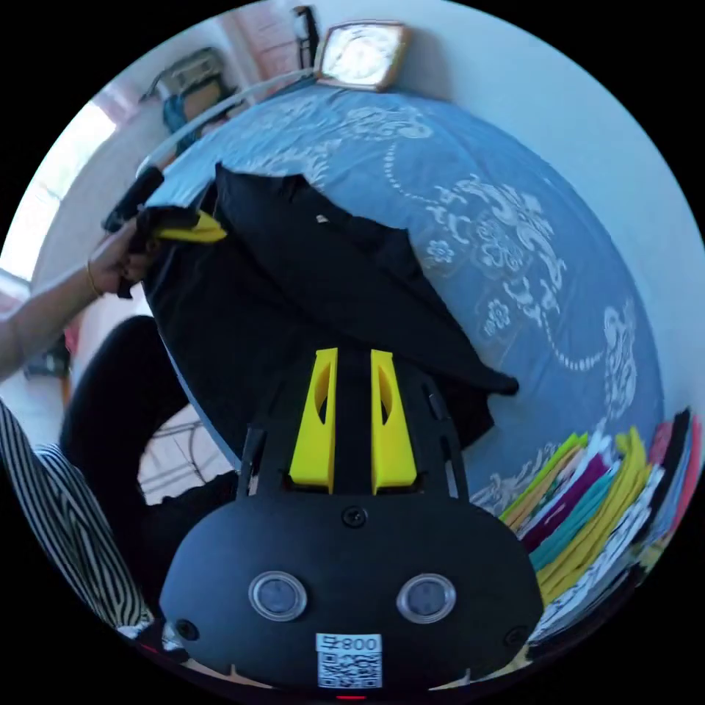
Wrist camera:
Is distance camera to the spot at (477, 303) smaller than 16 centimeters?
No
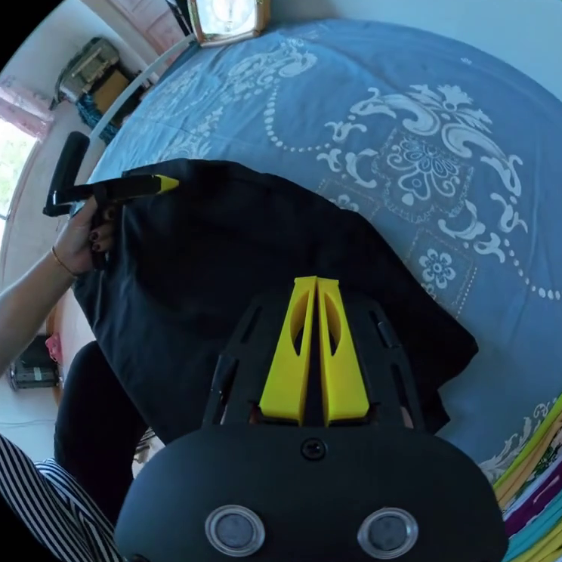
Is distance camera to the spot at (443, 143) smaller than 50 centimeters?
Yes
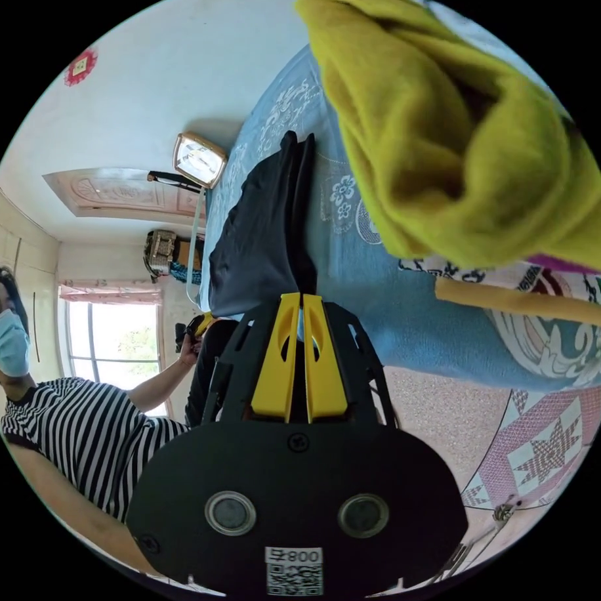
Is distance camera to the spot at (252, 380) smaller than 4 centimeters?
No
